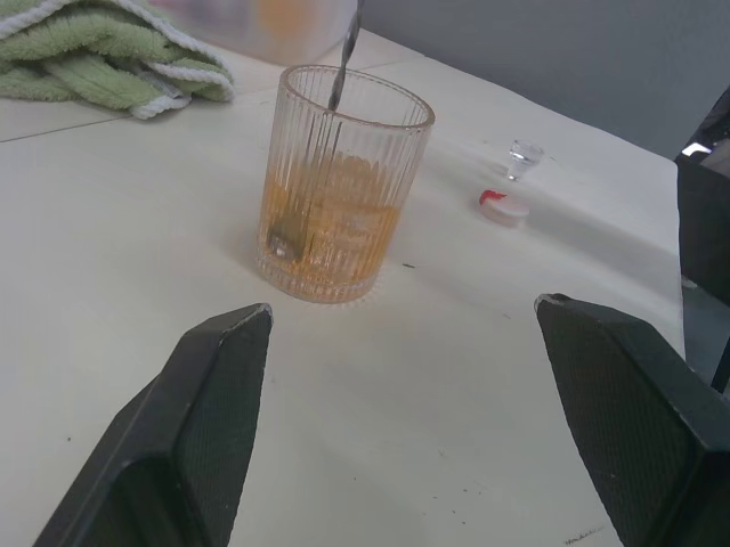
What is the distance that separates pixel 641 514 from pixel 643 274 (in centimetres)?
31.6

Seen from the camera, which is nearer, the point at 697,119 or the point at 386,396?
the point at 386,396

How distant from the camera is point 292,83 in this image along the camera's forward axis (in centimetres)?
19.3

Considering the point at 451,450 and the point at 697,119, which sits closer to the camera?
the point at 451,450

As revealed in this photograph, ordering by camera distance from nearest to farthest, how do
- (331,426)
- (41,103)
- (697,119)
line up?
(331,426), (41,103), (697,119)

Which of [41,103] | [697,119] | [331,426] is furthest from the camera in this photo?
[697,119]

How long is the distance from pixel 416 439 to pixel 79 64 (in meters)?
0.319

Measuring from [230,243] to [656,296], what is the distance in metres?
0.286

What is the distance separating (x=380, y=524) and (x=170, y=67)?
31.9cm

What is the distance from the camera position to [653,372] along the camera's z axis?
0.216 ft

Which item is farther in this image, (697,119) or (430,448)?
(697,119)

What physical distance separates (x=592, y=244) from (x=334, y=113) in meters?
0.263

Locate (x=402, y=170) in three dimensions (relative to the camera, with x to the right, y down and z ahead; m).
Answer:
(0.016, -0.042, 0.191)

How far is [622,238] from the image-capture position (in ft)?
1.219

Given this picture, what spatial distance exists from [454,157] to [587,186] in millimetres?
147

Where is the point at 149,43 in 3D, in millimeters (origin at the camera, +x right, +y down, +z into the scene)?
(-146, -153, 304)

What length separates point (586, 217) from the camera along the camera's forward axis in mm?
386

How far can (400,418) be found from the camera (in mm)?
183

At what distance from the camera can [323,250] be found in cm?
20.3

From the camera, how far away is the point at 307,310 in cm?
22.1

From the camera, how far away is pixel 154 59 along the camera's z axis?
30.9cm

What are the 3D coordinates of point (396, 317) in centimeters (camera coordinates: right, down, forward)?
(1.6, 2.4, 23.3)

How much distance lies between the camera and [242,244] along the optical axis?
0.246 m
